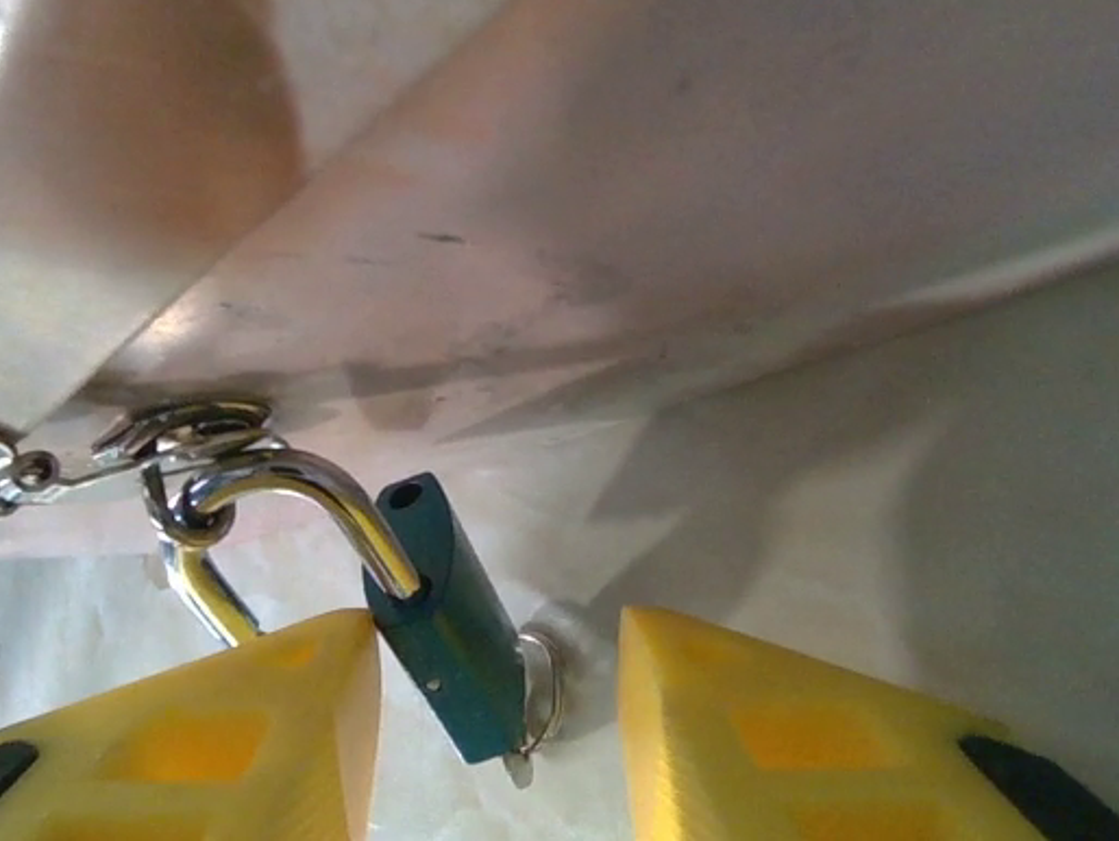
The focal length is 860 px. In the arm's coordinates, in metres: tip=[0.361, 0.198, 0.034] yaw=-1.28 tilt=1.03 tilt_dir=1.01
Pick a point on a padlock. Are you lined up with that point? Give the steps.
Padlock: pixel (453, 635)
Going straight down, the gripper lands at: (502, 651)
Error right in the image ≈ -0.002 m
Error up in the image ≈ 0.002 m
Image right, in the arm's axes = (cos(yaw), sin(yaw)) = (cos(-1.28), sin(-1.28)) = (0.287, -0.958)
Image up, in the arm's axes = (-sin(yaw), cos(yaw)) = (0.958, 0.287)
Move = error right × image right + error up × image up = -0.002 × (0.287, -0.958) + 0.002 × (0.958, 0.287) = (0.001, 0.002) m
Target = tip + move = (0.361, 0.198) + (0.001, 0.002) = (0.362, 0.200) m
Length of the move = √(0.001² + 0.002²) = 0.002 m
Lined up (within 0.02 m)? 0.002 < 0.02, so yes
